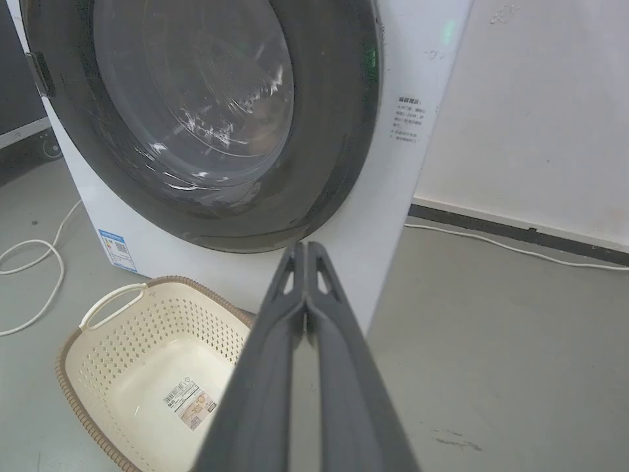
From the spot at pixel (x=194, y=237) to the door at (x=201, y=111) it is 8 inches.
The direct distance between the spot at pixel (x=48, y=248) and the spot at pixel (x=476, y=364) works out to 42 inches.
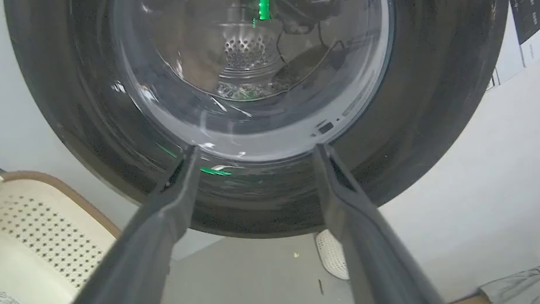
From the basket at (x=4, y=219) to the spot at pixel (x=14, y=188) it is 3 inches.
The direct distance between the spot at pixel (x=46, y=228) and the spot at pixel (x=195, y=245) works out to 11 inches.
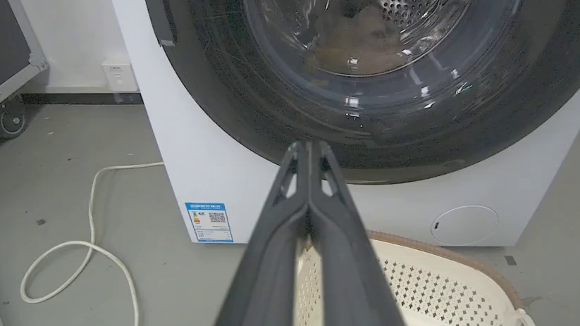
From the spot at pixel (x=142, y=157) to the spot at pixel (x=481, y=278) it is 33 inches.
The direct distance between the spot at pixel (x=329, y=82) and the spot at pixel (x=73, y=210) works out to 27 inches.
